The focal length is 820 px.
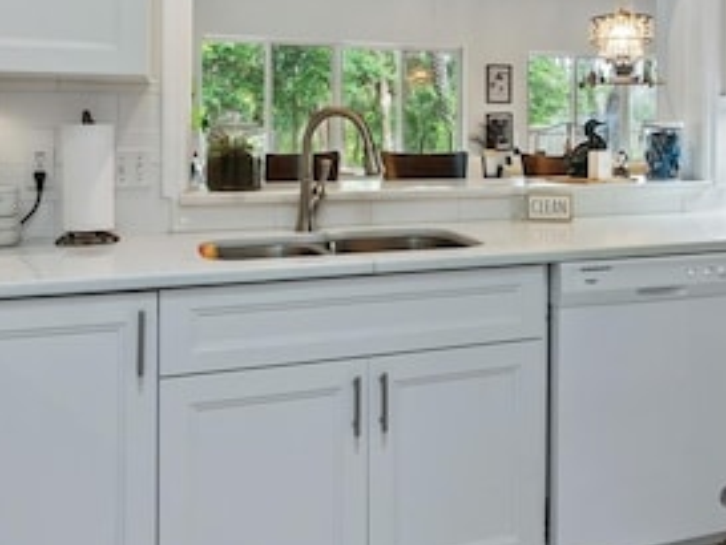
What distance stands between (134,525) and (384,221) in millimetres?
1176

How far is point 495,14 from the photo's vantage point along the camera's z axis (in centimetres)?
787

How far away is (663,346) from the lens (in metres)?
2.26

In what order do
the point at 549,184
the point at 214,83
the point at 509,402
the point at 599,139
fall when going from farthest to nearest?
the point at 214,83, the point at 599,139, the point at 549,184, the point at 509,402

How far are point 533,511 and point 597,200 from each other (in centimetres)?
119

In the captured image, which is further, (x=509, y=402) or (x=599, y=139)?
(x=599, y=139)

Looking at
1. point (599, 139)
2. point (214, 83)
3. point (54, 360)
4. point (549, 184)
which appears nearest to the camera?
point (54, 360)

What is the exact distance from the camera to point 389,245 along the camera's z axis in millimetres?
2592

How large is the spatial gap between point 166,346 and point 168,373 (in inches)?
2.3

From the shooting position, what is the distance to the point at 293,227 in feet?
8.48

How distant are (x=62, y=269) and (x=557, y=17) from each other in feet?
23.6

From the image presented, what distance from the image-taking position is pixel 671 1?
3089mm

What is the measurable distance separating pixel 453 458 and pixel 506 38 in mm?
6586

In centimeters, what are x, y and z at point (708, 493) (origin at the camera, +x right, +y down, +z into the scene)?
(100, 62, 236)

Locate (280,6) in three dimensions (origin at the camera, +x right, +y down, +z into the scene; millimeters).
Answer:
(-732, -2426, 7294)

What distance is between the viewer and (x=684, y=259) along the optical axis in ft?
7.38

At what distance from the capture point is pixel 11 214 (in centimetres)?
224

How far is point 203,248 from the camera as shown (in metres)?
2.24

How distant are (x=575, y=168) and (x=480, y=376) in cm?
172

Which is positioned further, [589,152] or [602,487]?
[589,152]

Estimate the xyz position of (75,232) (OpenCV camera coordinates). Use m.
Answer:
(-0.76, -0.12, 2.28)

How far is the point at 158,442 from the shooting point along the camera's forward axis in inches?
75.1
